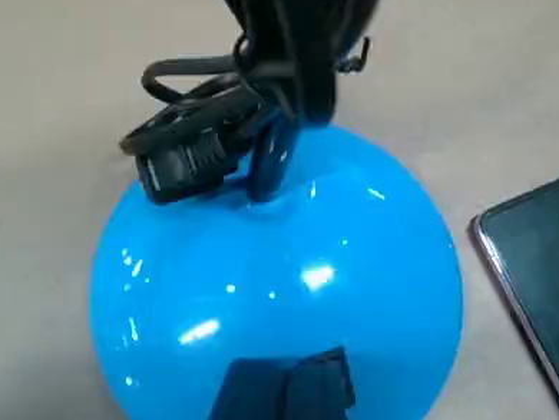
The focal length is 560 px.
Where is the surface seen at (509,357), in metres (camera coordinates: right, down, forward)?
(0.092, 0.059, 0.214)

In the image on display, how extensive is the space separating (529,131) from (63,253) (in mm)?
204

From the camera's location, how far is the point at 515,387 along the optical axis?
0.693ft

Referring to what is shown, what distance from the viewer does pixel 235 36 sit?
0.805 ft

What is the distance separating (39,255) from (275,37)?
14.5cm

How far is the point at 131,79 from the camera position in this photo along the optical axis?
0.23 metres

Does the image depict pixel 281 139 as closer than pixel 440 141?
Yes

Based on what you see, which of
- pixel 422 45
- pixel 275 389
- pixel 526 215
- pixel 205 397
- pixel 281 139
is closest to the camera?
pixel 275 389

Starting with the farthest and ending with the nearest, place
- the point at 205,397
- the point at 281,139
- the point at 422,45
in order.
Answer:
1. the point at 422,45
2. the point at 205,397
3. the point at 281,139

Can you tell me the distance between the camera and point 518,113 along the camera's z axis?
0.25m

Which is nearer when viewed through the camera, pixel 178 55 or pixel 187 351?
pixel 187 351

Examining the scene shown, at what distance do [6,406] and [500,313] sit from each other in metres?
0.19

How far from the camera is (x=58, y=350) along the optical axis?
20.2 cm

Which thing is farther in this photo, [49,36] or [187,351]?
[49,36]

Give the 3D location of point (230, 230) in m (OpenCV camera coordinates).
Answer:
(-0.018, 0.007, 0.205)

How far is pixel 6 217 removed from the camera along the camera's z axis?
0.21 m

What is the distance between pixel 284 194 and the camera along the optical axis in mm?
206

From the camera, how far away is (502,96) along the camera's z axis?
25.0cm

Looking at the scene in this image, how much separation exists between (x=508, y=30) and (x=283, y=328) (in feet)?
0.59

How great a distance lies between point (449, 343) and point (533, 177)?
0.09m

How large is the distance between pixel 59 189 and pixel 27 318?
49mm

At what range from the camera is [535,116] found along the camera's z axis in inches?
9.76

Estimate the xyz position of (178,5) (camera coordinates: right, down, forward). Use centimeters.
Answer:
(-4.4, -9.0, 24.8)
